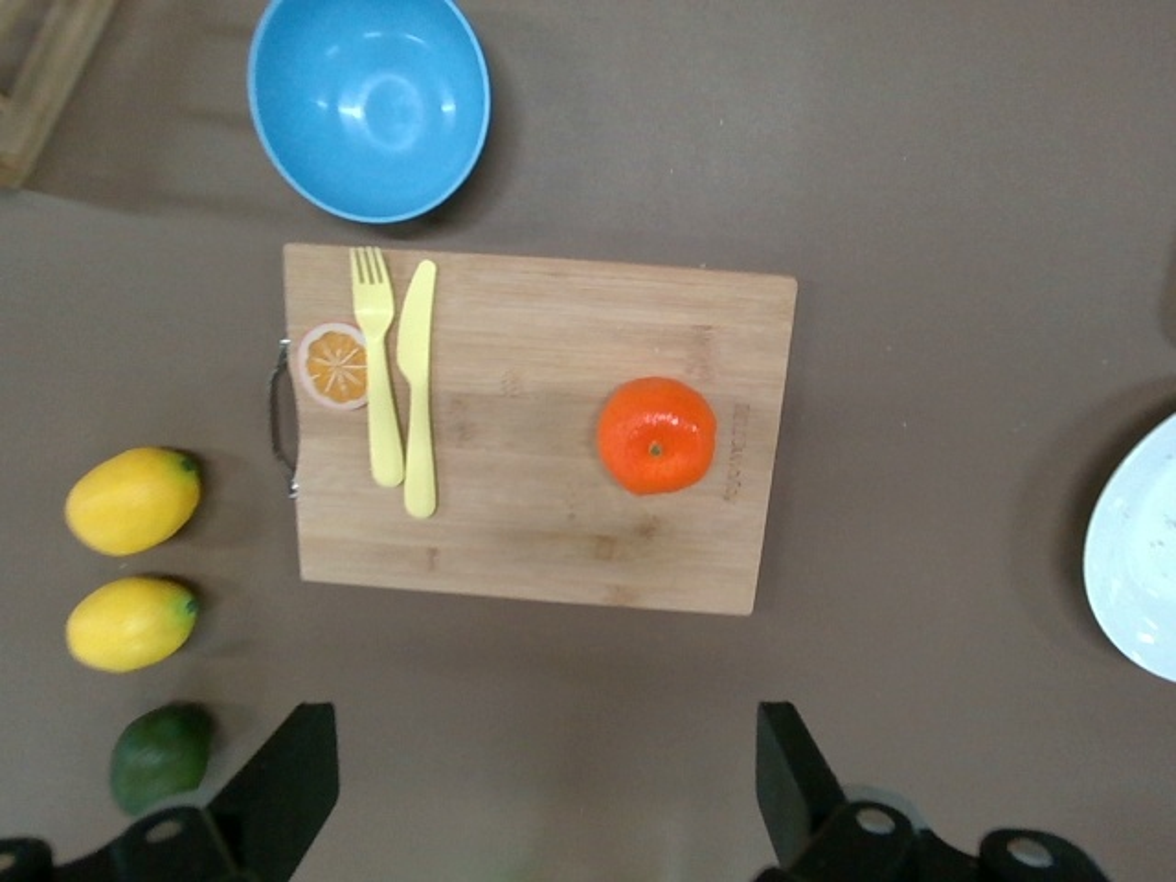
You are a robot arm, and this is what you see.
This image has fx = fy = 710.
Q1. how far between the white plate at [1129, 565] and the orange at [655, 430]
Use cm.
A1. 36.1 cm.

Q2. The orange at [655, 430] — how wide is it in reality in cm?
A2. 7.0 cm.

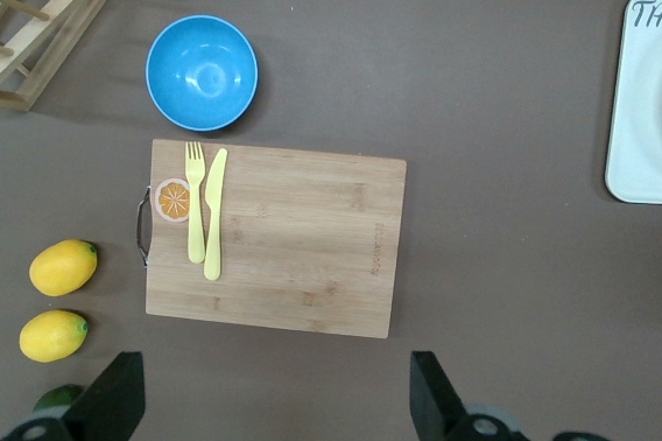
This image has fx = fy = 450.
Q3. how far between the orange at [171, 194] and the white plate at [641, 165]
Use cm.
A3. 60.0 cm.

